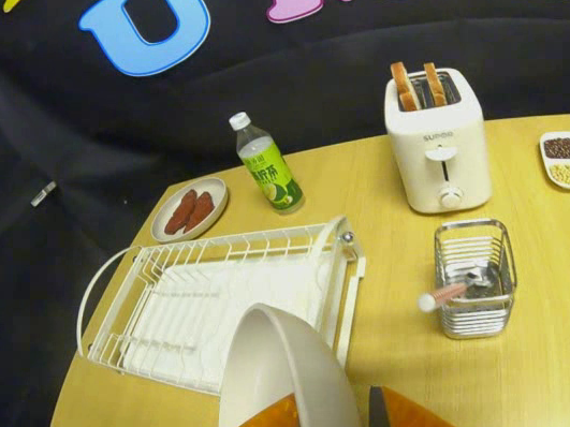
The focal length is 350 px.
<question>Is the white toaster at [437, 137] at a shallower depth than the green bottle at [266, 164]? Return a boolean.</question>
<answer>True</answer>
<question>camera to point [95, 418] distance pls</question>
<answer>0.458 m.</answer>
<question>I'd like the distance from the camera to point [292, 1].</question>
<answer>0.580 m.</answer>
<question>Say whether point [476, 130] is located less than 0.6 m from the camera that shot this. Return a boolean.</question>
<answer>True</answer>
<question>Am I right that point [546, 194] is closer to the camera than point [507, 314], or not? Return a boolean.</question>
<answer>False</answer>
